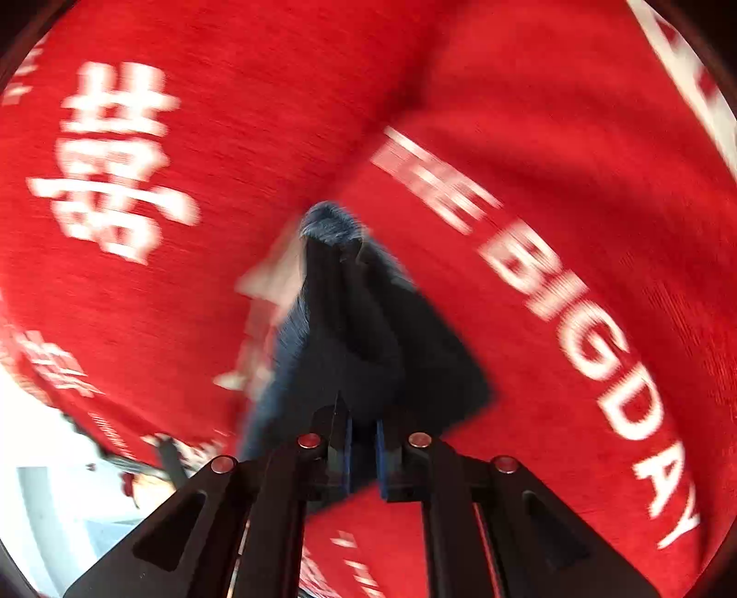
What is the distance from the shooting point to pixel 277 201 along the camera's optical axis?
8.35 inches

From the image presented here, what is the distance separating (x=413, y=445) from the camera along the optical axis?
7.8 cm

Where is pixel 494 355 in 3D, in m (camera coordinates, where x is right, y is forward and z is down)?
(0.068, 0.136, 0.021)

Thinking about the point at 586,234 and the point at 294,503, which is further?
the point at 586,234

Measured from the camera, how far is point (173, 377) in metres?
0.342

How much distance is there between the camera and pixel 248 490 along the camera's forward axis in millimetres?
61

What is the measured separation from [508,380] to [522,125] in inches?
5.40

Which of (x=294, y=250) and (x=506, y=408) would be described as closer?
(x=506, y=408)

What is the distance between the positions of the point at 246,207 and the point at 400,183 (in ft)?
0.407

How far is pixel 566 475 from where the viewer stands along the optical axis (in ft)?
0.297

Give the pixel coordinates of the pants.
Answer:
(369, 331)

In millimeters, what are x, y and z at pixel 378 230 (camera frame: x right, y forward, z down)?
(10, 195, -60)

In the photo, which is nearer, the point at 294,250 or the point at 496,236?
the point at 496,236

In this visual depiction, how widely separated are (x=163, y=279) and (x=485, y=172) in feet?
0.924

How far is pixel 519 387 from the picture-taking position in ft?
0.405

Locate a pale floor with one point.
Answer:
[42,483]

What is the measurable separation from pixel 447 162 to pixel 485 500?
0.562 feet

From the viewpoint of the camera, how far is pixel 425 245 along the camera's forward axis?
16.7cm

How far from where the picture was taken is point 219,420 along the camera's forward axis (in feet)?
1.618
